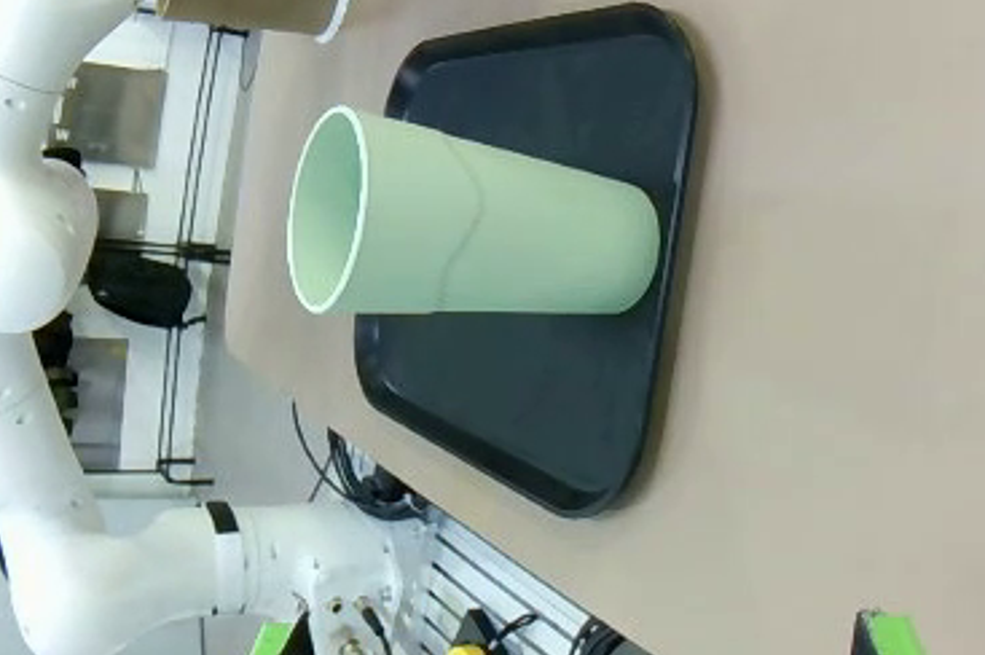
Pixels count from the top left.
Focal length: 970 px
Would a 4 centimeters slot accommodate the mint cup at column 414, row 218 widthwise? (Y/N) N
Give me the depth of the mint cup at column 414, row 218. 37.7 centimeters
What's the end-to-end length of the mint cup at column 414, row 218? 17.0 centimeters
